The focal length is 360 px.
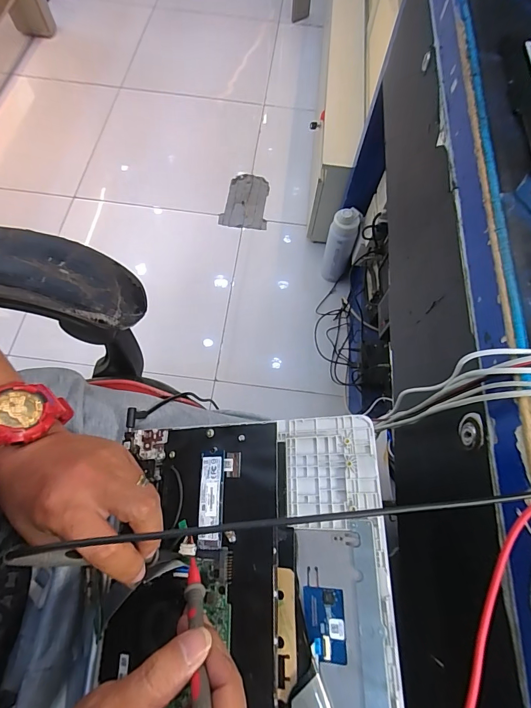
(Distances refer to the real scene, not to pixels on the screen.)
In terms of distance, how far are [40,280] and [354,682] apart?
1.297ft

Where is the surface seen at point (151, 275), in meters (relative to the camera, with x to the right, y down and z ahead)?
(-0.460, -0.314, 1.454)

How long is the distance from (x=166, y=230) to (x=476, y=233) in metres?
1.24

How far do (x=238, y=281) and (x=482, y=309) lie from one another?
122.2cm

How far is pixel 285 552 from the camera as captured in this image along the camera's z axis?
26.9 centimetres

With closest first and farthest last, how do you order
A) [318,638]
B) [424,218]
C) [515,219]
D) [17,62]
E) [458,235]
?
[318,638]
[515,219]
[458,235]
[424,218]
[17,62]

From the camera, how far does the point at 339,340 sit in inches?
44.20

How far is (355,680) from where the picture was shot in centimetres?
22.9

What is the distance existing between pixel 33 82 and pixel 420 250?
2.03 metres

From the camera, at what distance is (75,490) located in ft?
0.74

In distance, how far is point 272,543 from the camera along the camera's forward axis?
27.4cm

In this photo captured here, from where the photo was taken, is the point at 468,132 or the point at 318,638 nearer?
the point at 318,638

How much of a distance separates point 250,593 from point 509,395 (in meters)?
0.23

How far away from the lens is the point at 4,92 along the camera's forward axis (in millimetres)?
1658

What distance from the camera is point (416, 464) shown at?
386 millimetres

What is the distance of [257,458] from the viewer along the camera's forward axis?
301 mm

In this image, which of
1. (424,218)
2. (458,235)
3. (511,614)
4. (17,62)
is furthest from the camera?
(17,62)

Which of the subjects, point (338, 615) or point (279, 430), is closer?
point (338, 615)

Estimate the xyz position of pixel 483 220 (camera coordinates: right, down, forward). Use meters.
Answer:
(0.180, -0.110, 0.300)

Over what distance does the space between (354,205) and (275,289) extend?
1.666 ft

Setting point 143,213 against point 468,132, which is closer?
point 468,132

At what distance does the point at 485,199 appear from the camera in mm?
300

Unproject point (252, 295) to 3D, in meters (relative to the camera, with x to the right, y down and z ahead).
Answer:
(-0.052, -0.239, 1.468)
